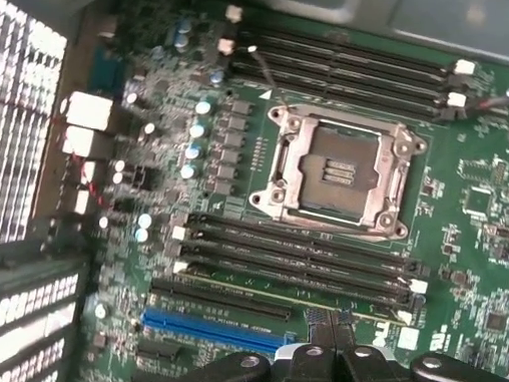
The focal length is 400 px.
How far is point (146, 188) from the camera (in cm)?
25.4
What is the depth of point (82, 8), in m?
0.223
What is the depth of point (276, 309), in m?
0.248
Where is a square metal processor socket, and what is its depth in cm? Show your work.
Location: (340, 167)
Endpoints: (273, 160), (404, 186)
Size in the image = √((404 - 273)² + (186 - 160)²) = 134 px
Actual size ≈ 8.5 cm
Depth = focal length × actual size / size in the image = 400 × 8.5 / 134 = 25.4 cm
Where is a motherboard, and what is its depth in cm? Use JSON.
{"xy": [302, 166], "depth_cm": 25.5}
